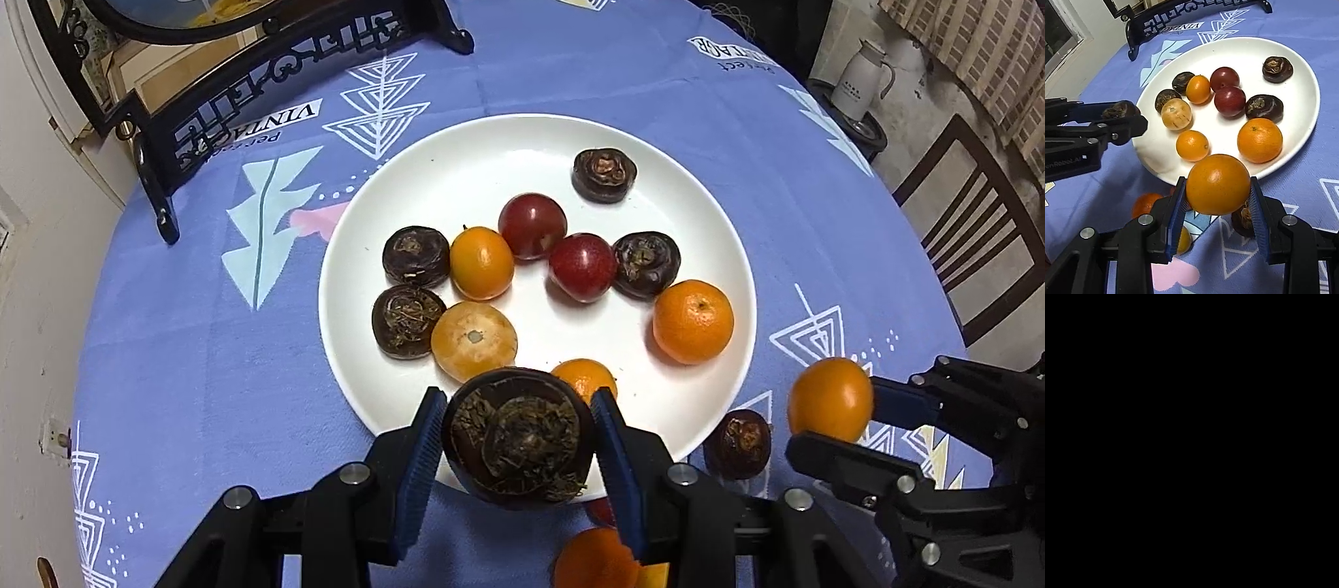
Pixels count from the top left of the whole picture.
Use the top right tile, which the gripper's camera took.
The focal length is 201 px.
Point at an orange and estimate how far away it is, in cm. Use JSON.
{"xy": [1218, 184], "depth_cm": 9.9}
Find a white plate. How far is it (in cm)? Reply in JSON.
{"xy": [1302, 79], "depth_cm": 23.9}
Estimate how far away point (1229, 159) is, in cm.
10.7
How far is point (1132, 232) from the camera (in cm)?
6.6
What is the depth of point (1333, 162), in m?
0.190
